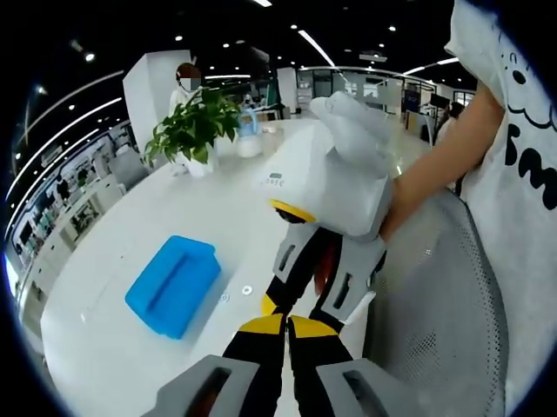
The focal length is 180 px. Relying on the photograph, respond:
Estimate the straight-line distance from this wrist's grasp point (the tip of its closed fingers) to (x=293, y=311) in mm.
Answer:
139

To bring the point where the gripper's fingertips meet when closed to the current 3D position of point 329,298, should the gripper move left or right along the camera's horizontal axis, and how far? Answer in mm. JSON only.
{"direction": "right", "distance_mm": 26}

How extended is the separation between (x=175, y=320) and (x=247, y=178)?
47.4cm

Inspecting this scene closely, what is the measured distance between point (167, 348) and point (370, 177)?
0.34 meters

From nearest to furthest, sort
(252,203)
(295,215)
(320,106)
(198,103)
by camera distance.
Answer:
1. (320,106)
2. (295,215)
3. (252,203)
4. (198,103)

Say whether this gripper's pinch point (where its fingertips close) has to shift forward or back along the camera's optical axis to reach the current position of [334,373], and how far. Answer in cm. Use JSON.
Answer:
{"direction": "back", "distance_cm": 6.7}

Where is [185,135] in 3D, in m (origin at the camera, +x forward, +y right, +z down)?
(0.493, -0.346, -0.303)

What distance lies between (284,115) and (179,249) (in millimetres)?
2026

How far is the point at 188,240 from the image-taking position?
29.9cm

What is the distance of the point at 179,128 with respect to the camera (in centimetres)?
47.2

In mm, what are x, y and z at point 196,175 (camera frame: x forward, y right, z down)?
(669, -380, -207)

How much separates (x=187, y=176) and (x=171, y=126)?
257 mm

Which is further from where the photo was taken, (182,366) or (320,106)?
(182,366)

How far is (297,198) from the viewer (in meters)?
0.09

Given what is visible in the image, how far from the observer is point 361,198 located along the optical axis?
3.60 inches

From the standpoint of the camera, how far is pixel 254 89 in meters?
4.42

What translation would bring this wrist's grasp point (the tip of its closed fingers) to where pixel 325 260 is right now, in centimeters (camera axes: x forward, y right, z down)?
(3.9, 2.9, -2.8)

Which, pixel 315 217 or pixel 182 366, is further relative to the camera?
pixel 182 366

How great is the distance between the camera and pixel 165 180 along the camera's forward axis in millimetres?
720

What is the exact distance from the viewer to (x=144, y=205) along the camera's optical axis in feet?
1.83

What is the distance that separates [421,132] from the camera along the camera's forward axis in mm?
3176

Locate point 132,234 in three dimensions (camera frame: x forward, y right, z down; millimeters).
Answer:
(423, -489, 31)

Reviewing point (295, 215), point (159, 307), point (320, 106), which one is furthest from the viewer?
point (159, 307)

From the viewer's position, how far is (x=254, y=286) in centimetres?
27.7

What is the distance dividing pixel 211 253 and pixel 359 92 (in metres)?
6.00

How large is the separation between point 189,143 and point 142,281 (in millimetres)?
482
